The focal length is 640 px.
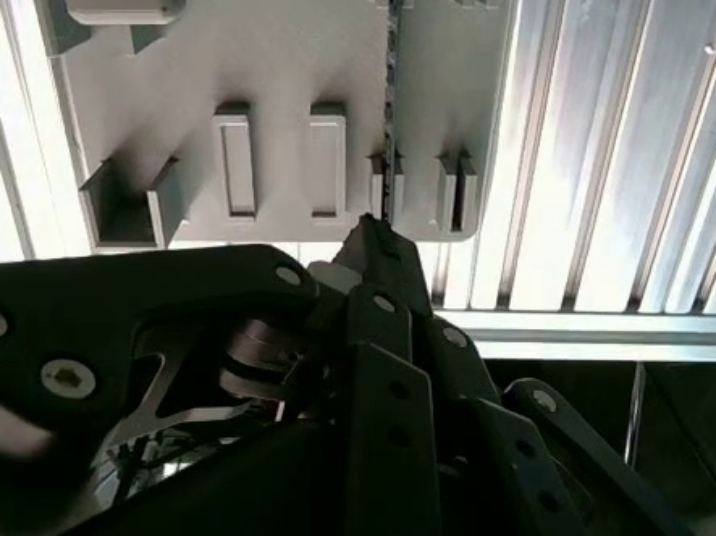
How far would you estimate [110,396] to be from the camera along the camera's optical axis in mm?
76

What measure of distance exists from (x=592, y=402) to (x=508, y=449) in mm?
1490

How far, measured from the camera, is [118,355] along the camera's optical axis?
0.267ft

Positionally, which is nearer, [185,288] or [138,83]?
[185,288]

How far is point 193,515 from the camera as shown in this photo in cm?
7.1

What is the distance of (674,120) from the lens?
334mm

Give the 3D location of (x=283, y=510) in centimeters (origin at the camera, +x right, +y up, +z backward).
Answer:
(-0.9, -3.0, -7.7)

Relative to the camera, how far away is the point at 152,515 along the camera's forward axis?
68 millimetres

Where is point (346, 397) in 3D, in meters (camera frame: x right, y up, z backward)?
(-0.002, -0.019, -0.093)

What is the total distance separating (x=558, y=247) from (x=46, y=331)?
330mm

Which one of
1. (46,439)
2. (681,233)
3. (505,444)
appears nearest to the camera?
(46,439)

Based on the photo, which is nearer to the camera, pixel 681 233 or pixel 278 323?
pixel 278 323

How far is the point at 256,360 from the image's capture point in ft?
0.375

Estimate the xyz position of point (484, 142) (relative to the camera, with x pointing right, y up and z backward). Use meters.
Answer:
(0.064, 0.064, -0.333)

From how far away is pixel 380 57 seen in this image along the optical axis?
12.19 inches

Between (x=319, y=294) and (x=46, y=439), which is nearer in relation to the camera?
(x=46, y=439)

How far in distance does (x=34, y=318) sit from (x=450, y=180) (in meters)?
0.256

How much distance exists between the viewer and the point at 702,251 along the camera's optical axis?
37.3 centimetres

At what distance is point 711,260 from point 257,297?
35.0 cm

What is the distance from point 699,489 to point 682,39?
150.0cm

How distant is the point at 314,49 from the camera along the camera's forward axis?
307 millimetres

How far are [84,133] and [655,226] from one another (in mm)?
312

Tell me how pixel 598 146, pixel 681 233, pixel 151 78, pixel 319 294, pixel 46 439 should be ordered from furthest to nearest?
pixel 681 233, pixel 598 146, pixel 151 78, pixel 319 294, pixel 46 439
